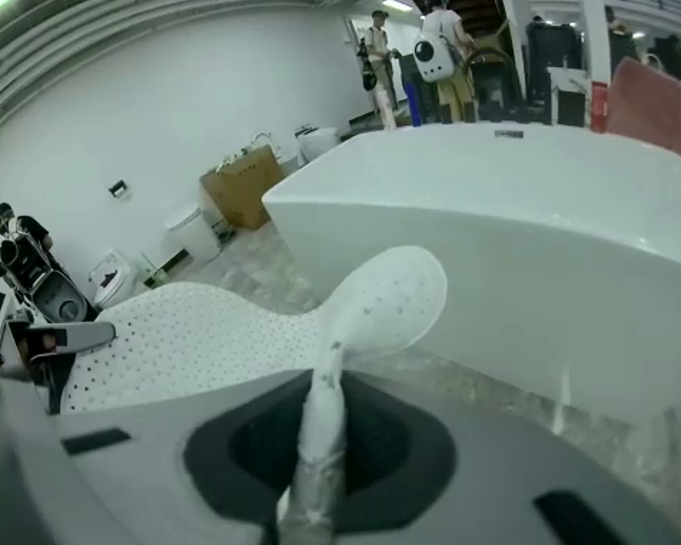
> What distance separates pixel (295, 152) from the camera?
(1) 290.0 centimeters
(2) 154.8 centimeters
(1)
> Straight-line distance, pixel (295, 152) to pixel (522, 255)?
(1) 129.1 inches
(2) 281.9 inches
(1)
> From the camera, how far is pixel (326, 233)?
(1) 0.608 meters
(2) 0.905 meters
(1)
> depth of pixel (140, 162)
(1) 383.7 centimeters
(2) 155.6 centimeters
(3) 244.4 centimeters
(2)
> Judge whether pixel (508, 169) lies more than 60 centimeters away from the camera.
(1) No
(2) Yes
(1)
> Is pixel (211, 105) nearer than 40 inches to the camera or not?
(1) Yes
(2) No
(2)
